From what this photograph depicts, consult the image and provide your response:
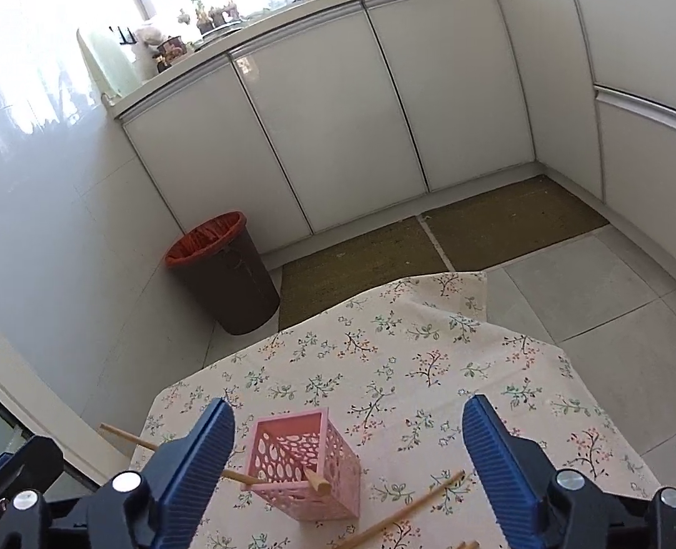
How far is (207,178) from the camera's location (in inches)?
44.22

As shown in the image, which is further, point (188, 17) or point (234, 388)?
point (188, 17)

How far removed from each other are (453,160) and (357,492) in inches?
41.58

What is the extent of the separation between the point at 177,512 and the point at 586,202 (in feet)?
4.02

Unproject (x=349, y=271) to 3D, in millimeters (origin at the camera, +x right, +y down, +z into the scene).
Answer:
(34, -10, 1154)

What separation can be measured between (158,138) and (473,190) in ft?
3.36

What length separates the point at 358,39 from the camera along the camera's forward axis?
0.93 meters

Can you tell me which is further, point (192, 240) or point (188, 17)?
point (188, 17)

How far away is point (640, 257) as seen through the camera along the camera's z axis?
2.429ft

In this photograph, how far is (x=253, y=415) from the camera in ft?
1.56

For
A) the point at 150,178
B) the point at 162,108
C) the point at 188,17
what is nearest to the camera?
the point at 162,108

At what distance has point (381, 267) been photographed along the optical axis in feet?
3.63

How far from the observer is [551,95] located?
2.847 feet

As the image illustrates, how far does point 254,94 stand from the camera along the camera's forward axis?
99.9 centimetres

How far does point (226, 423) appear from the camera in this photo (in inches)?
4.11

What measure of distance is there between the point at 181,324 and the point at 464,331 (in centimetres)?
83.7

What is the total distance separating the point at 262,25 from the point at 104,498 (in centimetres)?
111.0

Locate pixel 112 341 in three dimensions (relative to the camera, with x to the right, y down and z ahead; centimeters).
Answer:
(-49.4, 13.6, 73.0)

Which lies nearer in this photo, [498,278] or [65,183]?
[65,183]

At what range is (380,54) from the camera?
0.96 meters

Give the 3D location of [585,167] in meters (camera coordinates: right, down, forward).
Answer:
(0.660, -0.305, 0.858)

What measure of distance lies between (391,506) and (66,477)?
448 mm

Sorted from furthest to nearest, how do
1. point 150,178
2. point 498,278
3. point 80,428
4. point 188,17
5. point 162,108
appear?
point 188,17 → point 150,178 → point 162,108 → point 498,278 → point 80,428
